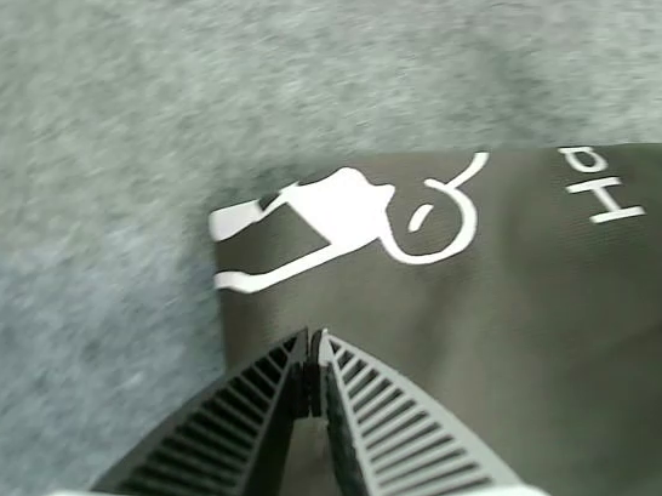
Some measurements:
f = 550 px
> Pixel (422, 142) is how far from the camera, in mm?
Somewhere near 214 millimetres.
> Distance of pixel (5, 301) from camera < 80 millimetres? True or false?
false
> depth check: pixel (526, 474) beyond pixel (376, 455)? True or false?
true
